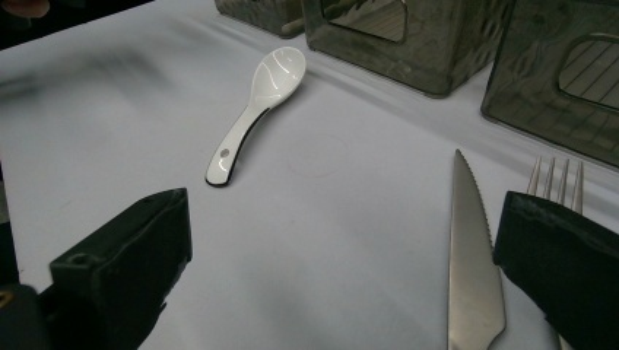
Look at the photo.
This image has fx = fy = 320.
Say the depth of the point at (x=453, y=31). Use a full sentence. The estimated depth of the point at (x=453, y=31) from the camera is 0.191 meters.
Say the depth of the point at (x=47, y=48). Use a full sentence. The estimated depth of the point at (x=47, y=48) from the camera is 0.413 meters.
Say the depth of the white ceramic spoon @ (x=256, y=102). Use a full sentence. The estimated depth of the white ceramic spoon @ (x=256, y=102) from the camera is 0.233 meters.
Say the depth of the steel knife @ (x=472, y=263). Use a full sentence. The estimated depth of the steel knife @ (x=472, y=263) from the camera is 0.137 meters.
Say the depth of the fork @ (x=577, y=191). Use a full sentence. The estimated depth of the fork @ (x=577, y=191) from the camera is 0.156 meters.
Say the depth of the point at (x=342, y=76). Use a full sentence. The estimated depth of the point at (x=342, y=76) from the camera is 0.260 meters.
